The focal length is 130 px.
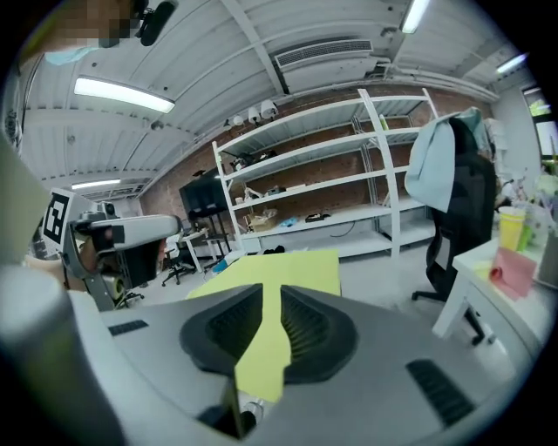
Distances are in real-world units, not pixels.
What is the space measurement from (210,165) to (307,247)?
237.1 cm

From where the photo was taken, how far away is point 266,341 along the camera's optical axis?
26.8 centimetres

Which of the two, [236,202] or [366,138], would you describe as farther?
[236,202]

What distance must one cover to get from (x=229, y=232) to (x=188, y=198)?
1.03m

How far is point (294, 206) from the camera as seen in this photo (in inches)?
83.14

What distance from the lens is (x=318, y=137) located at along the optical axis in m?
1.72

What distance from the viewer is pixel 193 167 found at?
253.9 cm

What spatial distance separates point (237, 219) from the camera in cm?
248.9

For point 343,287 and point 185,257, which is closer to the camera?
point 343,287

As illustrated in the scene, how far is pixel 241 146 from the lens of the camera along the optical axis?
5.637 ft

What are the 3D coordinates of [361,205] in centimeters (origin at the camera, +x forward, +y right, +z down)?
(169.3, 132.5, -25.2)

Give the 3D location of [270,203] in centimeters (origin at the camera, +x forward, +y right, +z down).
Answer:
(222.7, -0.3, -32.4)

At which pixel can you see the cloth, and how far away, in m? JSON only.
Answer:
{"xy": [279, 270], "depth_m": 0.591}

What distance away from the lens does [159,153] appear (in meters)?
2.40

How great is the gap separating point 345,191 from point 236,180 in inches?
67.11

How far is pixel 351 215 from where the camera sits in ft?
4.43

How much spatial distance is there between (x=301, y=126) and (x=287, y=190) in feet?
3.10

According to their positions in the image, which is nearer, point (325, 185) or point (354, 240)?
point (325, 185)
